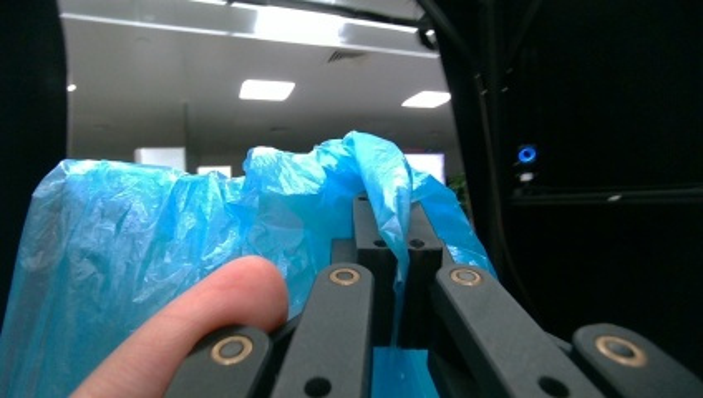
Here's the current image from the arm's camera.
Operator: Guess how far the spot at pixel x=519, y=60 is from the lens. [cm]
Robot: Depth: 155.7 cm.
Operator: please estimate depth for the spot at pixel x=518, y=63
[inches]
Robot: 61.6 in from the camera.
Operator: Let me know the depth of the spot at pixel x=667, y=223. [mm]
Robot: 1118 mm, roughly.
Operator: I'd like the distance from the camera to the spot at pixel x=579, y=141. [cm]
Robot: 136.2 cm.
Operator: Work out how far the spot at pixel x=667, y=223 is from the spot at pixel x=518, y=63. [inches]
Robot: roughly 33.3 in
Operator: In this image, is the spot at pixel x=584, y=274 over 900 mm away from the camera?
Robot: Yes.
